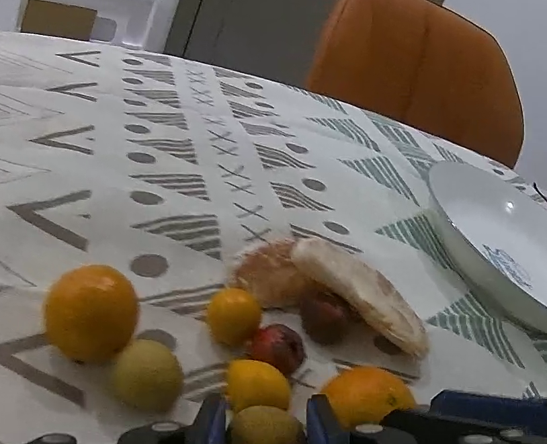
What's the depth of the spot at pixel (x=151, y=33) in this frame, in mm? Just the number.
Answer: 1577
What's the depth of the spot at pixel (x=532, y=381) in this frame, in mm? Just the number.
Answer: 277
What's the depth of the spot at pixel (x=256, y=236) in this frame, in mm? Just the number.
Answer: 280
What's the depth of the spot at pixel (x=359, y=85) in this frame, in mm? Just the number.
Answer: 745
